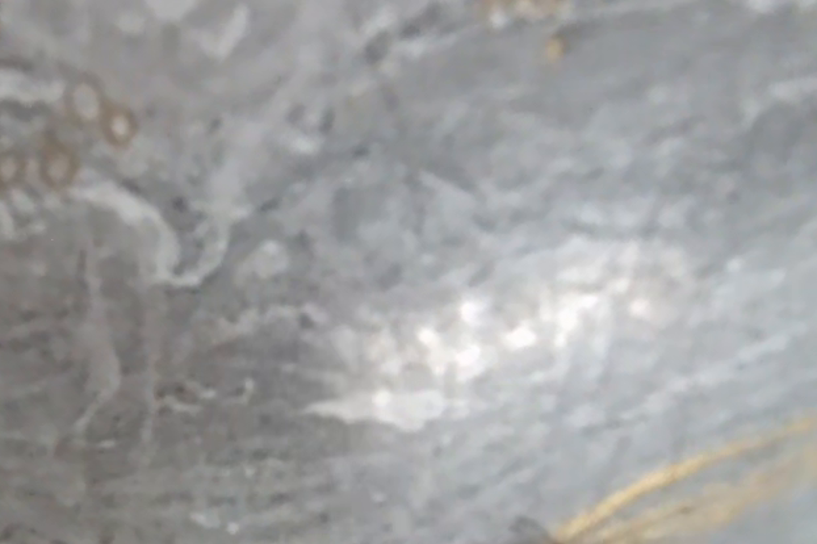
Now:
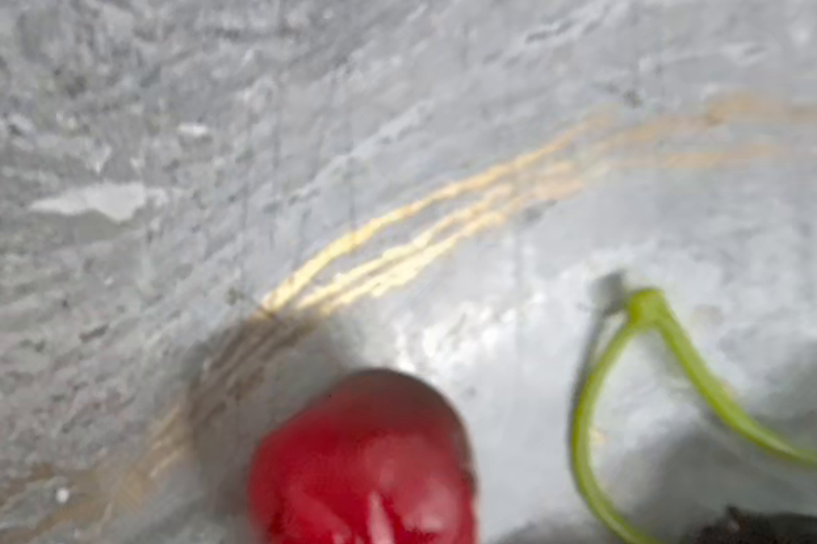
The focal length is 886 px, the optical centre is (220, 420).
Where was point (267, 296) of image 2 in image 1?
[558, 526]
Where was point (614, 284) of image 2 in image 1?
out of view
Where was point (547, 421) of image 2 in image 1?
out of view
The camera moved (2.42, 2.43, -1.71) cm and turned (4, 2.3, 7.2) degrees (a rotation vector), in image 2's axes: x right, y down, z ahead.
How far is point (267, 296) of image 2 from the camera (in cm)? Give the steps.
Match in image 1: (558, 526)
Lens distortion: small
Without the rotation = (558, 526) rotated by (-4, -2.3, -7.2) degrees = (535, 546)
Shift in x = 535 - 267 = 268 px
Pixels from centre = 535 - 220 = 315 px
Depth = (focal length * move right - pixels from centre * move ahead) / shift = (886 * 2.42 - 315 * (-1.71)) / 268 = (2144.12 - (-538.65)) / 268 = 2682.77 / 268 = 10.0 cm
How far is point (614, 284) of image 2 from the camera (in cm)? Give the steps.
Match in image 1: out of view, so can't triangulate
Depth by eye: about 10.9 cm
